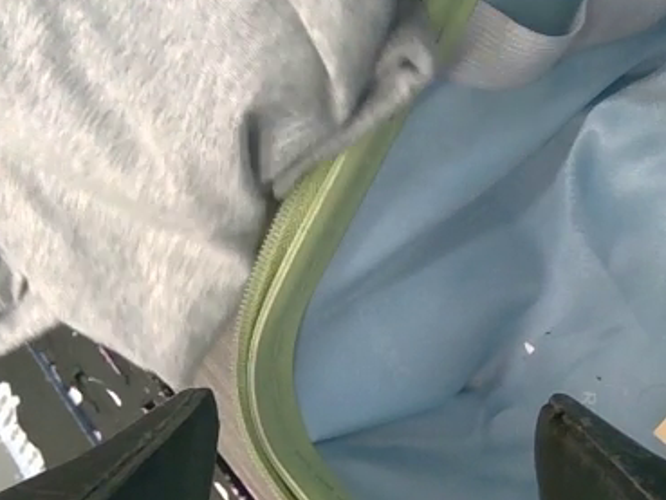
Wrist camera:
Give me the depth of the spot at 360,399. Measure in cm. Approximately 26.0 cm.
how far away is the spot at 103,255 from the camera in this shot
Measure in cm. Somewhere near 26.3 cm.
I'm trying to tell which is farther from the camera, the spot at 555,338 or the spot at 134,439. It would be the spot at 555,338.
What depth does the camera see the spot at 58,141 at, in cm? Its depth is about 24.9 cm.
Is it the case that the spot at 452,134 lies farther from the camera than the spot at 181,475? (yes/no) yes
